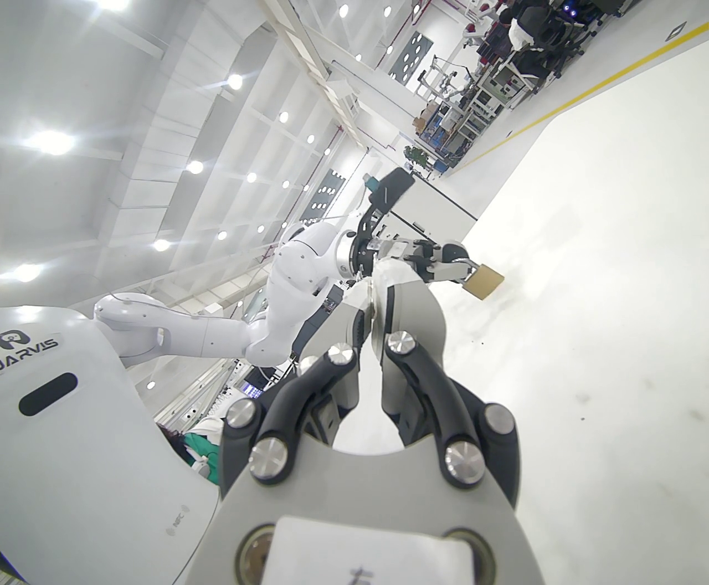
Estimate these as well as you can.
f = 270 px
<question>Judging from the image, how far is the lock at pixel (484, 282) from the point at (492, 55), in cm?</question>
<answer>631.0</answer>
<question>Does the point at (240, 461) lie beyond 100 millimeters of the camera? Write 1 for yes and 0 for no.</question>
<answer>0</answer>
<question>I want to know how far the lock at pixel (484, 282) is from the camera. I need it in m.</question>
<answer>0.348</answer>
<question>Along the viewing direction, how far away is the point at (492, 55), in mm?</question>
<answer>4598</answer>
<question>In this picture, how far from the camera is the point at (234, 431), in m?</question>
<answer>0.069</answer>
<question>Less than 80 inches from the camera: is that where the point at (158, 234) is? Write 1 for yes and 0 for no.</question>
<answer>0</answer>
